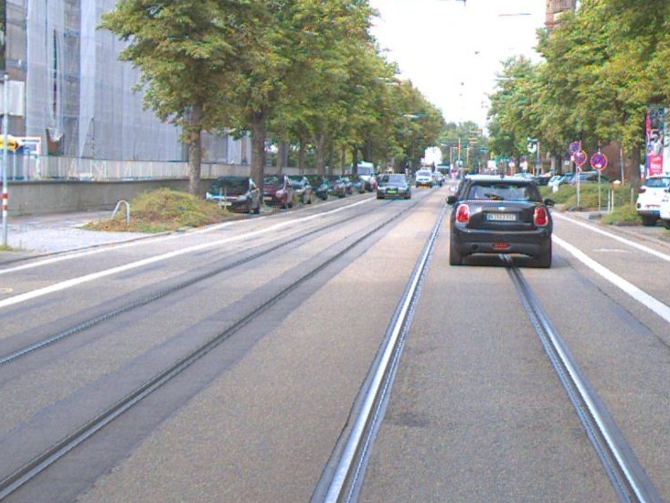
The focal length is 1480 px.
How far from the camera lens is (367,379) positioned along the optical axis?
431 inches

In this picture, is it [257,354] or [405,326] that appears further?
[405,326]

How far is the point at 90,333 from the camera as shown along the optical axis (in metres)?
13.9

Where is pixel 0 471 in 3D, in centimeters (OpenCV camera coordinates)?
(-164, 104, 765)

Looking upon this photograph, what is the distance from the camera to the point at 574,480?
728cm

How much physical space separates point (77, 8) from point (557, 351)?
66800 millimetres

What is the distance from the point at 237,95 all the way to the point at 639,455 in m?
51.2

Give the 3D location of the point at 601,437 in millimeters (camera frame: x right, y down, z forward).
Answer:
(1544, 1030, 8483)

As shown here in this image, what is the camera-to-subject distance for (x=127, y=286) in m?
19.0

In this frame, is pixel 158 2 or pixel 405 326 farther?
pixel 158 2

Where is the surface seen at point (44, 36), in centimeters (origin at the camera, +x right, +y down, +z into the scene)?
(-1387, -990, 7282)

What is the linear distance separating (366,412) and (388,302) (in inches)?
295

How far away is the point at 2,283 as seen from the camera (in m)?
20.3

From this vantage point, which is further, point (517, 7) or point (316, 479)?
point (517, 7)

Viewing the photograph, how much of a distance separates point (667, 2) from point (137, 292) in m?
27.0

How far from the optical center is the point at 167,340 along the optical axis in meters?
13.3

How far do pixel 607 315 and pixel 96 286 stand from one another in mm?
6758

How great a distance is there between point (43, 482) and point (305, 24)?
52.4m

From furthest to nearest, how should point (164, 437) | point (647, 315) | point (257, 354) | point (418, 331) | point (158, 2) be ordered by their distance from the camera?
point (158, 2)
point (647, 315)
point (418, 331)
point (257, 354)
point (164, 437)

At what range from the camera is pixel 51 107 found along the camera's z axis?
245 ft

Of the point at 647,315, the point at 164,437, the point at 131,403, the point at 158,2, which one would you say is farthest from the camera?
the point at 158,2

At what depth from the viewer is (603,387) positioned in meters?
10.5

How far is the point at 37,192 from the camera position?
149 ft
